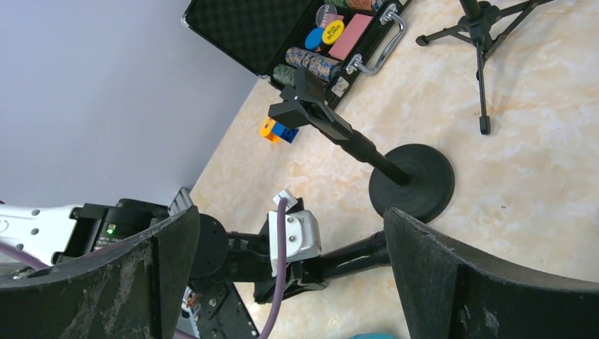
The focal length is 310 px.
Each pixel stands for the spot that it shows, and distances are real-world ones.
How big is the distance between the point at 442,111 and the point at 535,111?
0.336 ft

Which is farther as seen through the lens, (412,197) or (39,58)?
(39,58)

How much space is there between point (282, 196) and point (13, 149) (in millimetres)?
678

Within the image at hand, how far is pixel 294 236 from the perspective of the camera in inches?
11.33

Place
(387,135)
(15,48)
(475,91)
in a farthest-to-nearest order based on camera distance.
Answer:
(15,48) → (387,135) → (475,91)

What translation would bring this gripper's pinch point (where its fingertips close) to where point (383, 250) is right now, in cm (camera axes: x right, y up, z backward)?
(10.0, -6.9, -19.9)

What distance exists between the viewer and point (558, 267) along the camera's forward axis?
0.27 metres

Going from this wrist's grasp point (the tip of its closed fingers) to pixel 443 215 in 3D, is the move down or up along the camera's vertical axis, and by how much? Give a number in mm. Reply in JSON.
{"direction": "down", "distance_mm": 31}

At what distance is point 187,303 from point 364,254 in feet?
1.48

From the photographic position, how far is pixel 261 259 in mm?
344

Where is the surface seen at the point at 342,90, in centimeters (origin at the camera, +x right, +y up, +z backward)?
(7.3, 13.9, -52.2)

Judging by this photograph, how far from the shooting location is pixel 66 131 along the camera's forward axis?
0.67 metres

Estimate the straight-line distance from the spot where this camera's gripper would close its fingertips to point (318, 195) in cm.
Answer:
35.6

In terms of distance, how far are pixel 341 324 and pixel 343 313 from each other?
0.046 feet

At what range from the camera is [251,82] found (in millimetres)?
834

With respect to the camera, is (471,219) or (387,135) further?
(387,135)

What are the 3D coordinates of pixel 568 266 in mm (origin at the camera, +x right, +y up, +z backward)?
(239, -84, -268)

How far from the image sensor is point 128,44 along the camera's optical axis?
65.9 centimetres

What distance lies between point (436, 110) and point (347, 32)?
0.25 metres

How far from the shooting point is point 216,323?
55.3 centimetres

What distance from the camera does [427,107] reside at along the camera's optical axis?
0.42 meters

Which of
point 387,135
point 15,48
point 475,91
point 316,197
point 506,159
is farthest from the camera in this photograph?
point 15,48

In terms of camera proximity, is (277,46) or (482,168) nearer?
(482,168)

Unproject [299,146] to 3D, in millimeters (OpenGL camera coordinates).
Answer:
(-1, 48, -582)

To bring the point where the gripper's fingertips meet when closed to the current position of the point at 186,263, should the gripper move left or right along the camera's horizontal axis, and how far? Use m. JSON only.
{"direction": "left", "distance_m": 0.044}

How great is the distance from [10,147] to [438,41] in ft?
2.76

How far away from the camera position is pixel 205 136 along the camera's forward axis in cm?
83.8
